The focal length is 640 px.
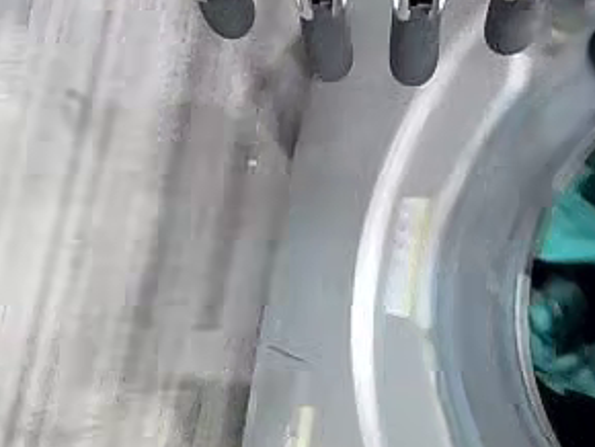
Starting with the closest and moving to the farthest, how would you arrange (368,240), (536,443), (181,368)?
1. (536,443)
2. (368,240)
3. (181,368)

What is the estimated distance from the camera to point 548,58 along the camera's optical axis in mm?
385

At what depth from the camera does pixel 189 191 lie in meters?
0.621

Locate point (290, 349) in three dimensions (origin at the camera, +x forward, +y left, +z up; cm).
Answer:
(55.2, 0.4, -10.6)

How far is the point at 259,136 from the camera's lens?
2.121 ft

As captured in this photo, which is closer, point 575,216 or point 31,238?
point 575,216

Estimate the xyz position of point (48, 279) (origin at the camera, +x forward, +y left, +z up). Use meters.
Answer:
(0.581, 0.210, -0.047)

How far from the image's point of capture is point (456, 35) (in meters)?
0.448

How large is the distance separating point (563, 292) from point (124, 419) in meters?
0.410

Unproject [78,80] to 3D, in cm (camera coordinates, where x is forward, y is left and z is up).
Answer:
(57.5, 18.7, 12.5)

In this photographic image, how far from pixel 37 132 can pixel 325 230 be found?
0.256 m

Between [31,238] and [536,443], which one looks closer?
[536,443]

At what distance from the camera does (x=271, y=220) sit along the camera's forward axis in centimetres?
65.6

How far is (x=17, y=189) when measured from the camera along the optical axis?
56.6 centimetres

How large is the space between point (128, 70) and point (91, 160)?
87 mm

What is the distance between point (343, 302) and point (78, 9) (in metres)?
0.341

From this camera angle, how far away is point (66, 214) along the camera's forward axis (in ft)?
1.908

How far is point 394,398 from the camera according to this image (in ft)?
1.412

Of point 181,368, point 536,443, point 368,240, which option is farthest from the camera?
point 181,368

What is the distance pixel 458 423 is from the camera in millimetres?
387

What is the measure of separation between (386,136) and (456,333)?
6.41 inches

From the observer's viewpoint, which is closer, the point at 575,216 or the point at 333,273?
the point at 575,216

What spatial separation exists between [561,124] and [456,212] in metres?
0.090
